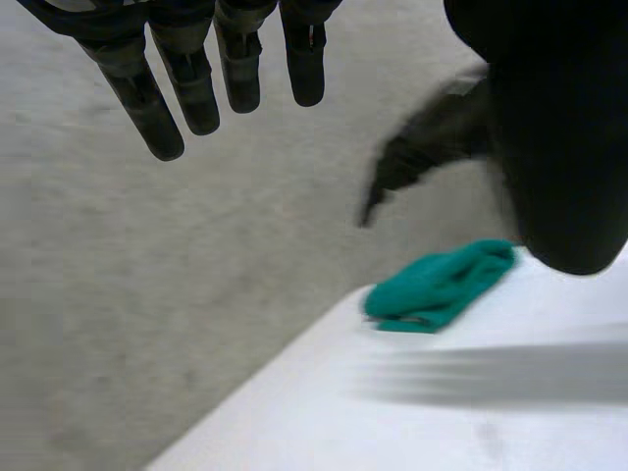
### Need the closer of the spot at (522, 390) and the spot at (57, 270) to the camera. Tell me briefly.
The spot at (522, 390) sits closer.

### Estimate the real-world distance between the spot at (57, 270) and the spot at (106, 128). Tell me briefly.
It's about 264 mm.

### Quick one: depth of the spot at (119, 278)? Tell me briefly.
Its depth is about 631 mm.

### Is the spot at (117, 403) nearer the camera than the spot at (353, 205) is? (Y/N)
Y

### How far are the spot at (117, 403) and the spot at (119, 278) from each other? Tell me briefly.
It comes to 195 mm.

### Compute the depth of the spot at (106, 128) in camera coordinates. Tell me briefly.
Depth: 678 mm.

